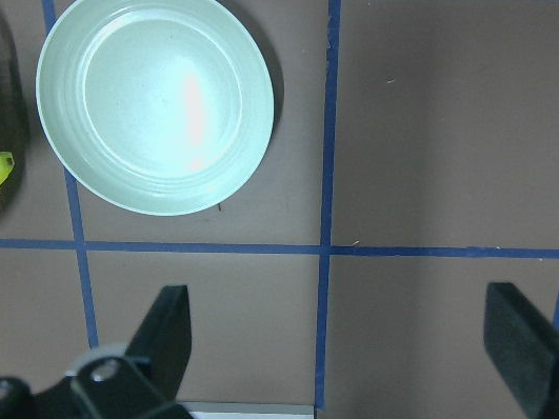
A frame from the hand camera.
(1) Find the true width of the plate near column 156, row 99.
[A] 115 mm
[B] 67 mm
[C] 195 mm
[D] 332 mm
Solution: C
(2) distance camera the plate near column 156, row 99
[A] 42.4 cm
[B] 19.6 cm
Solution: A
